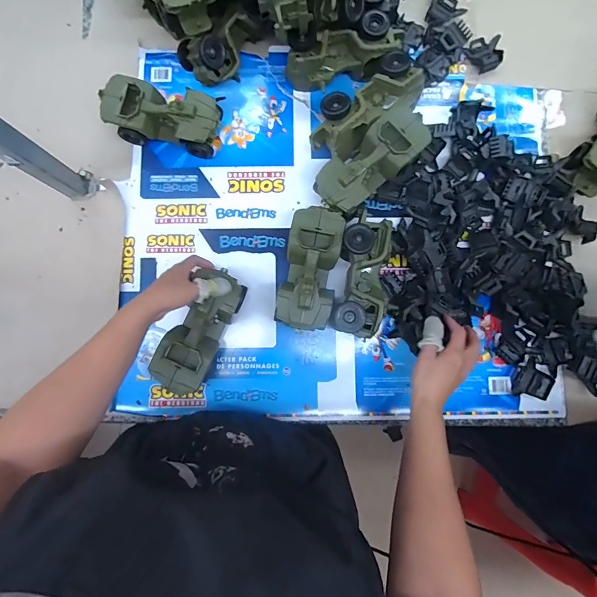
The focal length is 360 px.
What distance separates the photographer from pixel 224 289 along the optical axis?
0.505 m

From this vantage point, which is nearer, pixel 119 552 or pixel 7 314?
pixel 119 552

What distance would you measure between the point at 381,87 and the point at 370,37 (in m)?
0.081

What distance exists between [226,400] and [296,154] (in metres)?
0.414

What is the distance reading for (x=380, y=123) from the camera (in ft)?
1.725

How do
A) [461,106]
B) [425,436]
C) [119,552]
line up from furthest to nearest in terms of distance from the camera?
[461,106] > [425,436] > [119,552]

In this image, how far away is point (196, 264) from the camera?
20.25 inches

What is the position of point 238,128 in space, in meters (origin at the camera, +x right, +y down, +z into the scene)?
(-0.102, -0.287, 0.597)

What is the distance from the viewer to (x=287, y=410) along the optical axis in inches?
22.67

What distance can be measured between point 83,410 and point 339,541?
28.2 cm

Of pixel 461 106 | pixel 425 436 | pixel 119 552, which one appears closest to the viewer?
pixel 119 552

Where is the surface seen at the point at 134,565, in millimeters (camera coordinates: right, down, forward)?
(-89, 143, 197)

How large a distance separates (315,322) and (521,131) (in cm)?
47.5

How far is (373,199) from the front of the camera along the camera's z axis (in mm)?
588

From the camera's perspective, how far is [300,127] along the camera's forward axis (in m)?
0.599

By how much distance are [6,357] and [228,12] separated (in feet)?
2.149

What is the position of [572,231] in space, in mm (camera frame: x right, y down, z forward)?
(439, -109, 601)

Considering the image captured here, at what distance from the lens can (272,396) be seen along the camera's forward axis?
57.8cm

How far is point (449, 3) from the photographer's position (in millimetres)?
614

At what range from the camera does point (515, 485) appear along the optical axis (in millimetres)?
628

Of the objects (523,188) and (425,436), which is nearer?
(425,436)

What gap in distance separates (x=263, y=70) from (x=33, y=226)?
1.538 ft
